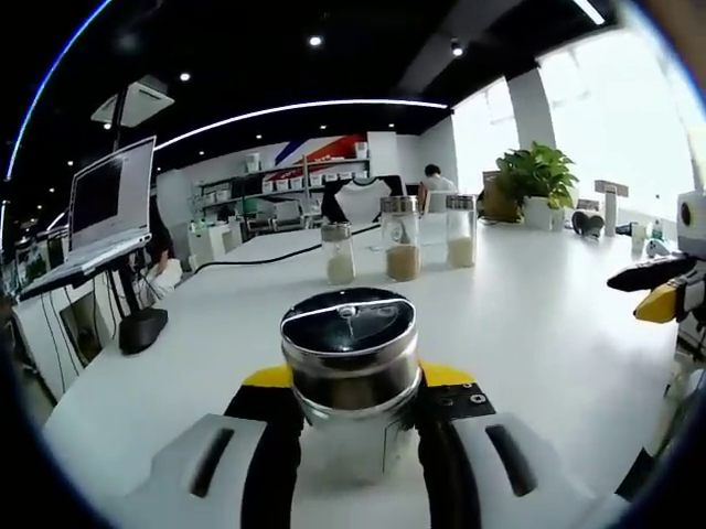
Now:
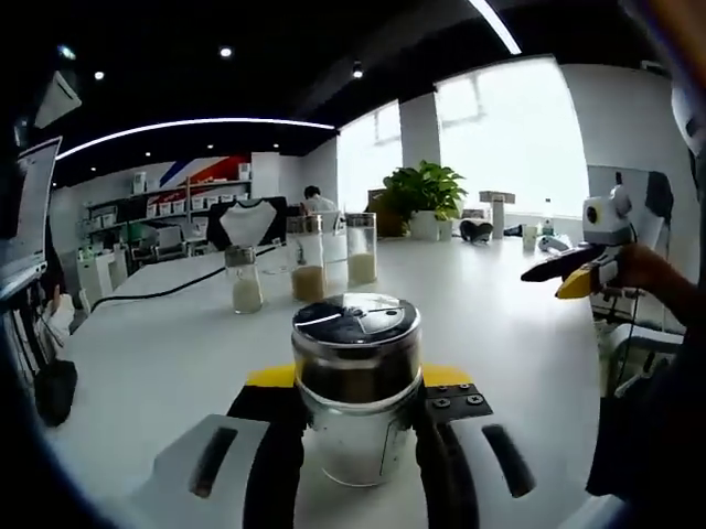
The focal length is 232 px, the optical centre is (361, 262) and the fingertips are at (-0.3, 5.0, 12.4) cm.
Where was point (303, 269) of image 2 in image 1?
[397, 248]
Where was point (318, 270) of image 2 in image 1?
[411, 250]
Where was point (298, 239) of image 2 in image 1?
[394, 219]
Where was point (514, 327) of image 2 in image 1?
[602, 338]
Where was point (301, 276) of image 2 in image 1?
[394, 255]
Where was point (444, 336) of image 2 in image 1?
[527, 335]
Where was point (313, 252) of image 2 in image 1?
[407, 233]
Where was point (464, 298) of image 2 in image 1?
[562, 296]
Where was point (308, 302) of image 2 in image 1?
[398, 281]
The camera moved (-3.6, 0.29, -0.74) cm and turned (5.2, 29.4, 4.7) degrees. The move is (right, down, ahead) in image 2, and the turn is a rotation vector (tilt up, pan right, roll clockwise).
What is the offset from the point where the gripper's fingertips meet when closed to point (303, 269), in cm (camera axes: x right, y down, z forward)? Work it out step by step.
In image 1: (397, 248)
Lens distortion: small
Corrected for the turn = (397, 248) rotated by (-5.2, -29.4, -4.7) degrees = (274, 271)
Disparity in x = 274 - 303 = -29 px
Pixels from centre = 274 - 361 = -87 px
Depth = (focal length × move right - pixels from centre × move ahead) / disparity = (232 × (-3.6) - (-87) × (-0.74)) / (-29) = (-835.2 - 64.38) / (-29) = -899.58 / (-29) = 31.0 cm
Right of the camera = (x - centre x) × depth / focal length = (303 - 361) × 31.0 / 232 = -7.8 cm
Down from the camera = (y - centre y) × depth / focal length = (269 - 262) × 31.0 / 232 = 0.9 cm
From the fingertips = (right, down, depth) - fingertips = (-7.8, 0.9, 31.0) - (-0.3, 5.0, 12.4) = (-7.5, -4.1, 18.6) cm
Would closing now pinch that exact spot? no
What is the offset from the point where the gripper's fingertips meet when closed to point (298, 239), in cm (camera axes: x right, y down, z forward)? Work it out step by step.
In image 1: (394, 219)
Lens distortion: small
Corrected for the turn = (394, 219) rotated by (-5.2, -29.4, -4.7) degrees = (268, 241)
Disparity in x = 268 - 298 = -30 px
Pixels from centre = 268 - 361 = -93 px
Depth = (focal length × move right - pixels from centre × move ahead) / disparity = (232 × (-3.6) - (-93) × (-0.74)) / (-30) = (-835.2 - 68.82) / (-30) = -904.02 / (-30) = 30.1 cm
Right of the camera ≈ -8.4 cm
Down from the camera ≈ -3.1 cm
From the fingertips = (right, down, depth) - fingertips = (-8.4, -3.1, 30.1) - (-0.3, 5.0, 12.4) = (-8.1, -8.1, 17.7) cm
Would closing now pinch that exact spot? no
